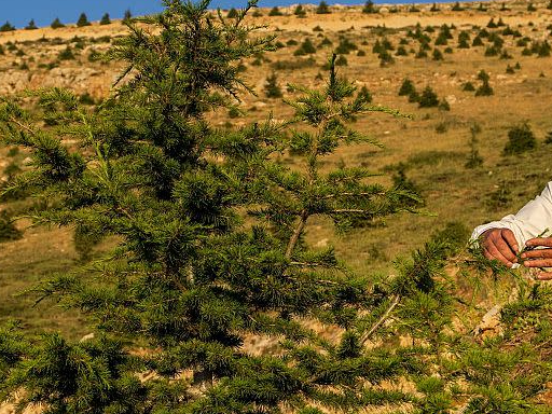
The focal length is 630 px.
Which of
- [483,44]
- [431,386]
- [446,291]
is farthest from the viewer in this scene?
[483,44]

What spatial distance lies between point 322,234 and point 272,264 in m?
10.0

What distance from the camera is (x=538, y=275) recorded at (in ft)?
7.44

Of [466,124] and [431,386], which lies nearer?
[431,386]

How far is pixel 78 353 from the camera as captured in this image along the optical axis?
3628 millimetres

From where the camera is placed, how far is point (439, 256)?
3.07m

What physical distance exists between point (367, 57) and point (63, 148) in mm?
31877

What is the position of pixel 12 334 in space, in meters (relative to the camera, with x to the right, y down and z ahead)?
(-1.47, 0.72, 3.74)

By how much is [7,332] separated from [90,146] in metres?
1.58

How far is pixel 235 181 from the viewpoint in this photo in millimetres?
4121

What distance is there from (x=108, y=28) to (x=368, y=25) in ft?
65.1

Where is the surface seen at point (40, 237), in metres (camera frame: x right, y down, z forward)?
(-6.74, 0.88, 19.02)

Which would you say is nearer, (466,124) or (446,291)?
(446,291)

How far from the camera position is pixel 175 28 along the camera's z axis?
16.1ft

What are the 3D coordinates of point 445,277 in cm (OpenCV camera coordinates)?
(84, 35, 308)

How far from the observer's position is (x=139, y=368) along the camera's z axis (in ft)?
14.4

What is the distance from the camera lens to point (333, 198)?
4.44m

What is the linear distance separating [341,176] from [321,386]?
141cm

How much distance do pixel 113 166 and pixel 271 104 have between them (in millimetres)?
23922

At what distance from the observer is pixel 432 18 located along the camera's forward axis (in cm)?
4723

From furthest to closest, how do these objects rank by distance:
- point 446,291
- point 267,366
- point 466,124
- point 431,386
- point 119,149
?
point 466,124 > point 119,149 > point 267,366 > point 446,291 > point 431,386

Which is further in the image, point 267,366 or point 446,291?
point 267,366

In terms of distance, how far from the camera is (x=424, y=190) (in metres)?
15.4
